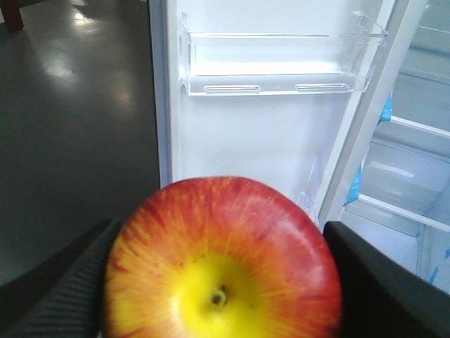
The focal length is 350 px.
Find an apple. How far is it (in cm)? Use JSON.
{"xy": [221, 261], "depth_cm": 9.2}
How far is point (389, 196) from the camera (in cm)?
130.5
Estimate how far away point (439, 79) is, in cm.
101.9
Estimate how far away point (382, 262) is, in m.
0.088
